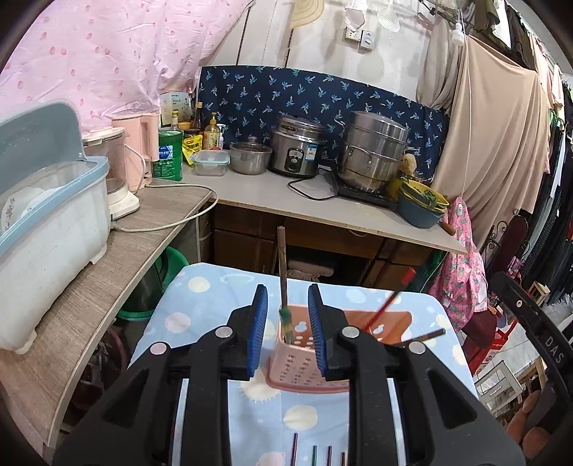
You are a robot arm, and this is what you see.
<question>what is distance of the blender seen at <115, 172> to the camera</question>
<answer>466 millimetres</answer>
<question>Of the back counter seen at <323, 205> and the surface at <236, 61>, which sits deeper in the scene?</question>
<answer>The surface at <236, 61></answer>
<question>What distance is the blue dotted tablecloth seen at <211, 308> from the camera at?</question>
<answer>386 millimetres</answer>
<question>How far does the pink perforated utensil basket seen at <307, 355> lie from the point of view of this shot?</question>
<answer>212 millimetres</answer>
